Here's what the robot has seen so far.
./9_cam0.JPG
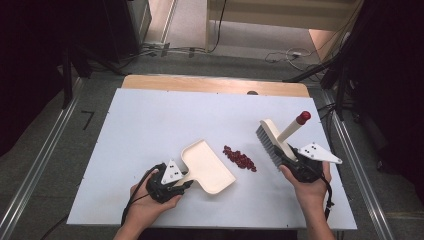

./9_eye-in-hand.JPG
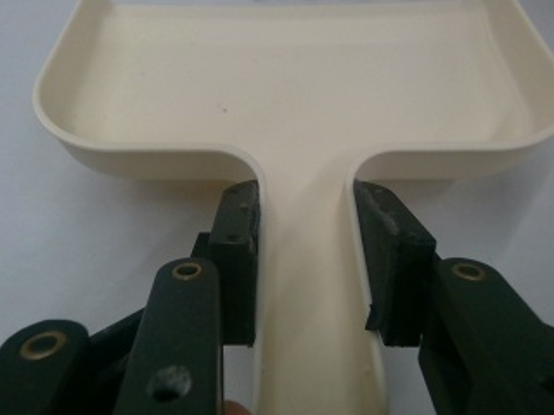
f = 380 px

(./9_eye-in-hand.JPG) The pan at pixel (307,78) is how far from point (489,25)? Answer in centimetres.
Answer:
8 centimetres
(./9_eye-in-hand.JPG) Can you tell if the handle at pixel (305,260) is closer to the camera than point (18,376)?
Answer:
No
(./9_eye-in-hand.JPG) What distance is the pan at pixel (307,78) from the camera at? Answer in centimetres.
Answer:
15 centimetres
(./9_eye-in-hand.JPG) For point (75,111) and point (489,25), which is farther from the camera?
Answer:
Point (489,25)
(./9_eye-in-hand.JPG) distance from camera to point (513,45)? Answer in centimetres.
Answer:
14 centimetres
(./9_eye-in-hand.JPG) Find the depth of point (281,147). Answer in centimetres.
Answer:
13 centimetres
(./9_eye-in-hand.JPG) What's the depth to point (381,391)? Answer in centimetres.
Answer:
8 centimetres
